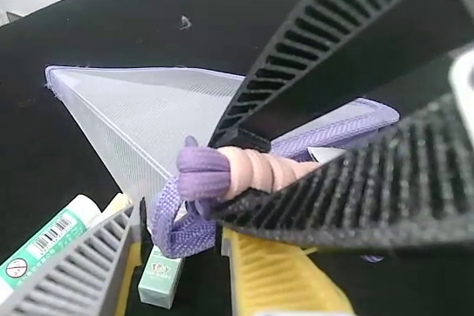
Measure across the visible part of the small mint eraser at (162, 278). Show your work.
Physical span ≈ 1.8 cm
Edge pixels: (143, 273), (177, 283)
Apparent span = √((177 - 143)² + (283 - 273)²) = 35 px
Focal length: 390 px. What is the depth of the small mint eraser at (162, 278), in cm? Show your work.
Depth = focal length × physical span / apparent span = 390 × 1.8 / 35 = 20.1 cm
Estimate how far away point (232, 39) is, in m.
0.41
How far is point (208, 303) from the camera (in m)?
0.20
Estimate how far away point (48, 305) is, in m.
0.08
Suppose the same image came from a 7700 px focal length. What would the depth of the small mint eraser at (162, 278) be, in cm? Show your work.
Depth = focal length × physical span / apparent span = 7700 × 1.8 / 35 = 396.0 cm
